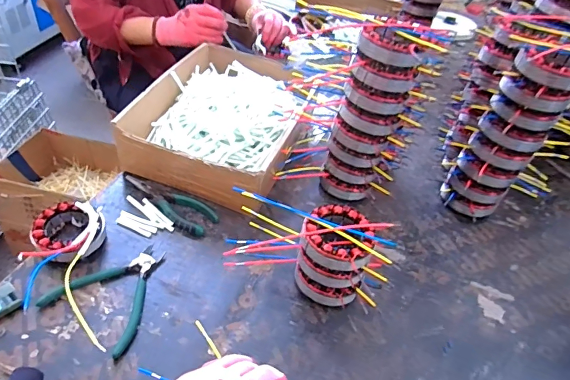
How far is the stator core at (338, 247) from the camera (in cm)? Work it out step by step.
Opposite edges: (301, 230), (376, 230)
Physical size parallel to the image plane ≈ 9.0 cm
Size in pixels = 376 − 301 = 75 px
Focal length ≈ 410 px
Distance = focal length × physical size / size in pixels = 410 × 9.0 / 75 = 49.2 cm
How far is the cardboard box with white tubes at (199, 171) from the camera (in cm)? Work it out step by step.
Opposite edges: (112, 122), (273, 179)
Physical size parallel to the image plane ≈ 30.0 cm
Size in pixels = √((273 − 112)² + (179 − 122)²) = 171 px
Distance = focal length × physical size / size in pixels = 410 × 30.0 / 171 = 71.9 cm
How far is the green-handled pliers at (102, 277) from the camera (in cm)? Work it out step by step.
Opposite edges: (36, 306), (163, 258)
Physical size parallel to the image plane ≈ 16.6 cm
Size in pixels = √((163 − 36)² + (306 − 258)²) = 136 px
Distance = focal length × physical size / size in pixels = 410 × 16.6 / 136 = 50.0 cm
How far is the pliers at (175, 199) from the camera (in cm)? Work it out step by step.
Opposite edges: (124, 177), (217, 224)
Physical size parallel to the image plane ≈ 15.4 cm
Size in pixels = √((217 − 124)² + (224 − 177)²) = 104 px
Distance = focal length × physical size / size in pixels = 410 × 15.4 / 104 = 60.7 cm
